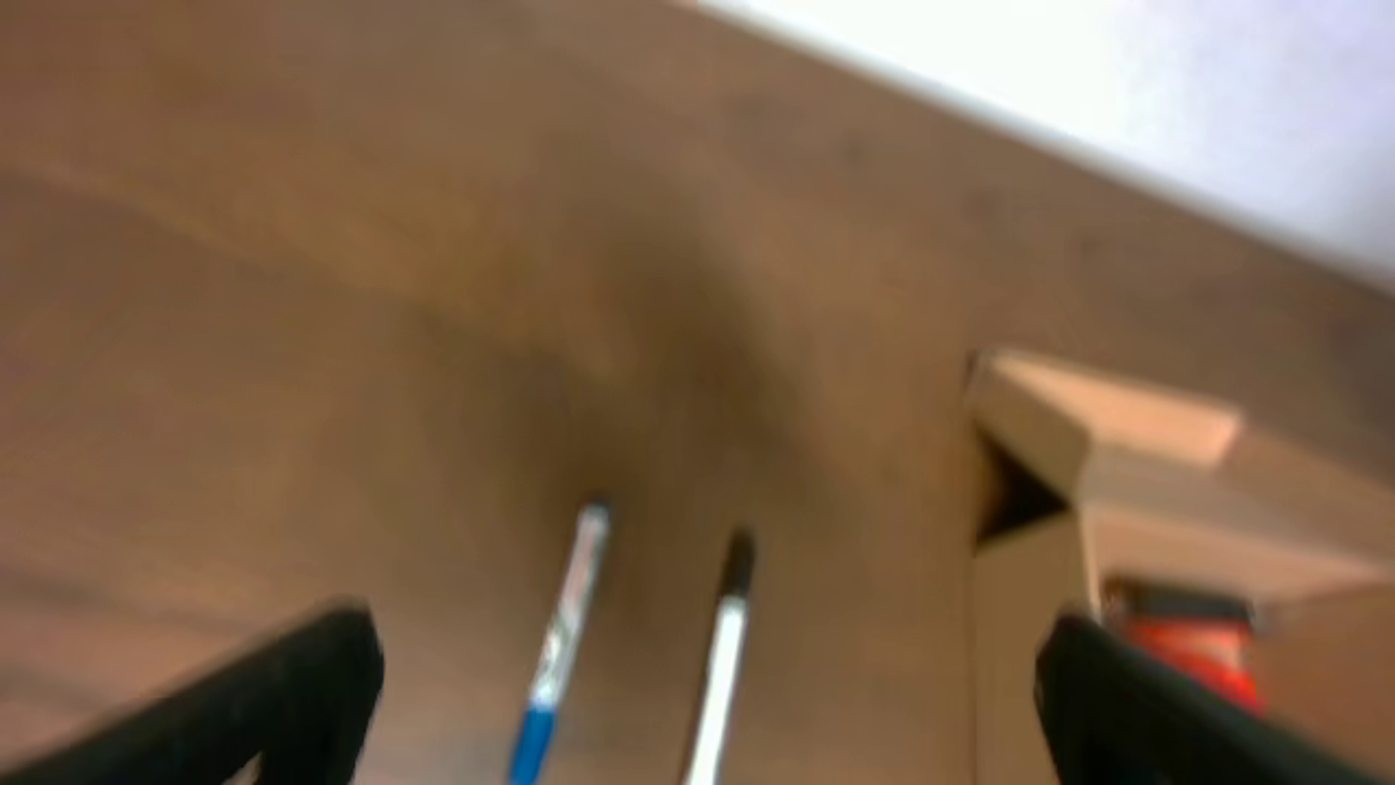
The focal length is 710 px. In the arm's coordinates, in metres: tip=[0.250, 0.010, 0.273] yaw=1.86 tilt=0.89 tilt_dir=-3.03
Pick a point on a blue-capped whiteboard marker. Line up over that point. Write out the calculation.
Blue-capped whiteboard marker: at (593, 522)
Spot straight below the gripper: (572, 684)
Offset right in the image ≈ 0.004 m
Offset up in the image ≈ 0.079 m
Image right, in the arm's axes = (cos(yaw), sin(yaw)) = (cos(1.86), sin(1.86)) = (-0.285, 0.958)
Image up, in the arm's axes = (-sin(yaw), cos(yaw)) = (-0.958, -0.285)
Move = offset right × image right + offset up × image up = 0.004 × (-0.285, 0.958) + 0.079 × (-0.958, -0.285) = (-0.077, -0.019) m
Target = tip + move = (0.250, 0.010) + (-0.077, -0.019) = (0.173, -0.009) m
Distance to move = √((-0.077)² + (-0.019)²) = 0.079 m
Already lined up (within 0.02 m)? 0.079 ≥ 0.02, so no
